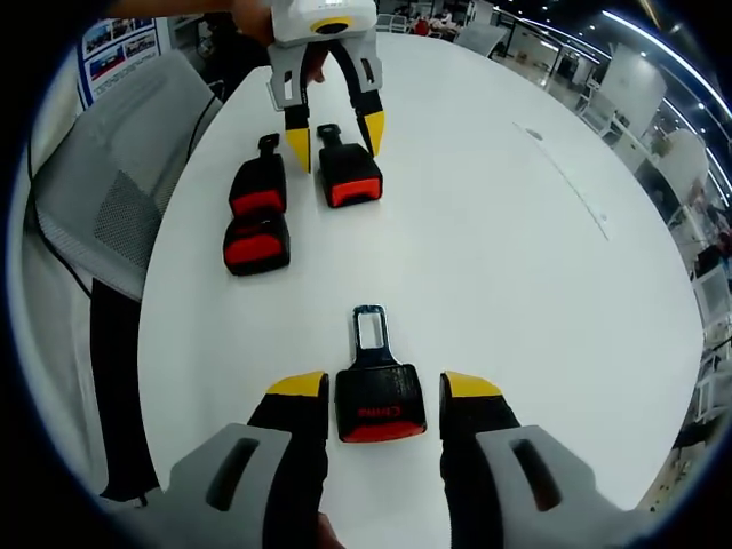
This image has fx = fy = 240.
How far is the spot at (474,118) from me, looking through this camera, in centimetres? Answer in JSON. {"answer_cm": 32.6}
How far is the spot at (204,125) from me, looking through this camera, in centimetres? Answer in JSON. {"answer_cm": 30.0}
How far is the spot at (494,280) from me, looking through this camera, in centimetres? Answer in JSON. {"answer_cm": 19.2}
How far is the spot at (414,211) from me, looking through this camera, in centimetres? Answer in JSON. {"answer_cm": 22.2}
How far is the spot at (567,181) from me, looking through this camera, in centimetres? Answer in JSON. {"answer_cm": 28.9}
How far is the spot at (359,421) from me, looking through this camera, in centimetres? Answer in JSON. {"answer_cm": 11.3}
